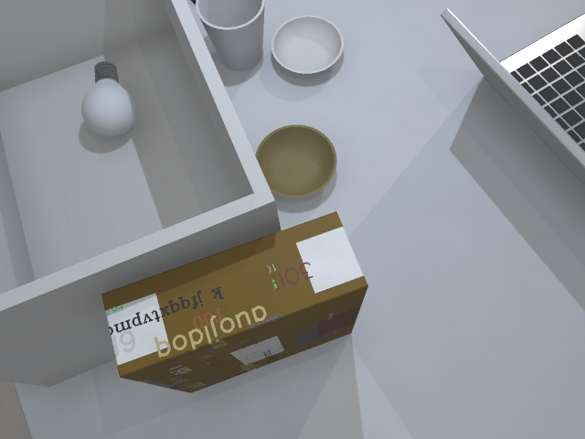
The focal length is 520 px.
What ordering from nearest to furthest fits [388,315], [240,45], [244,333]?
[244,333], [388,315], [240,45]

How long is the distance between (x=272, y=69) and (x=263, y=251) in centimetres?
35.5

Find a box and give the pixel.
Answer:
(238, 307)

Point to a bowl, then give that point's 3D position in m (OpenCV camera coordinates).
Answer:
(296, 161), at (0.005, -0.066, 0.583)

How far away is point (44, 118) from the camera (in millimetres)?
622

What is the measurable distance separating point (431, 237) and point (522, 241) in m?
0.09

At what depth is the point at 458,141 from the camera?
1.925 feet

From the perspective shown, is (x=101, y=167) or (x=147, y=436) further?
(x=101, y=167)

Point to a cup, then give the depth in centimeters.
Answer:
(237,40), 57.3 centimeters

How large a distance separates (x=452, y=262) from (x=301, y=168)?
19.2 cm

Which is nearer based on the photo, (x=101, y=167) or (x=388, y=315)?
(x=388, y=315)

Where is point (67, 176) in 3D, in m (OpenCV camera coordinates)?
(-0.259, -0.050, 0.592)

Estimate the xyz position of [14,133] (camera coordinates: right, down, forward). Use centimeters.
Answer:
(-33.3, -10.3, 61.7)

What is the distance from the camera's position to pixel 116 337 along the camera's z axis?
1.083ft

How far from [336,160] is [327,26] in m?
0.19

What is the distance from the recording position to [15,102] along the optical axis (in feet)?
2.08

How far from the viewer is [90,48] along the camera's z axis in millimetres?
637

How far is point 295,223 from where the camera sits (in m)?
0.56

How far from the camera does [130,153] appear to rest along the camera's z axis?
0.60 meters

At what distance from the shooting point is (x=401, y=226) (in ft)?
1.81
